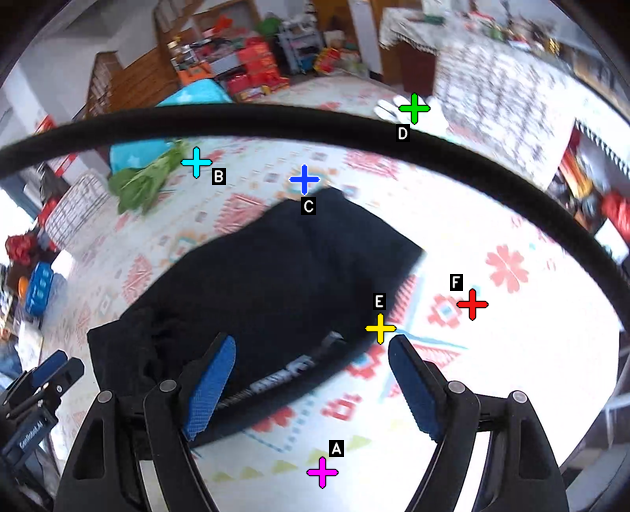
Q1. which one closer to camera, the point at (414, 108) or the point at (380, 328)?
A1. The point at (380, 328)

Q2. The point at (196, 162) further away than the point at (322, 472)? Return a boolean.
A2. True

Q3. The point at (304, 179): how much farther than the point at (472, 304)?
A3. 13.0 cm

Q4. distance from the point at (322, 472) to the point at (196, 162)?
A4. 55.8 cm

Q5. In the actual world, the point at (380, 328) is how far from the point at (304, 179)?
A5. 22.1 cm

